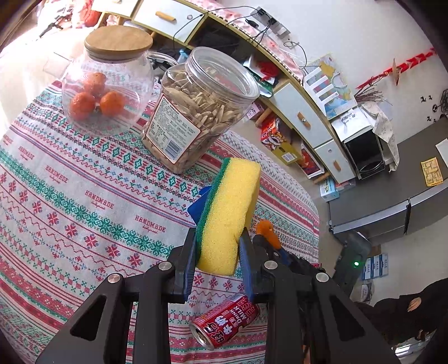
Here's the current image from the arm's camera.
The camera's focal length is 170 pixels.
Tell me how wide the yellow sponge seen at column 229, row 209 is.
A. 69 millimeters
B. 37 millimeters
B. 37 millimeters
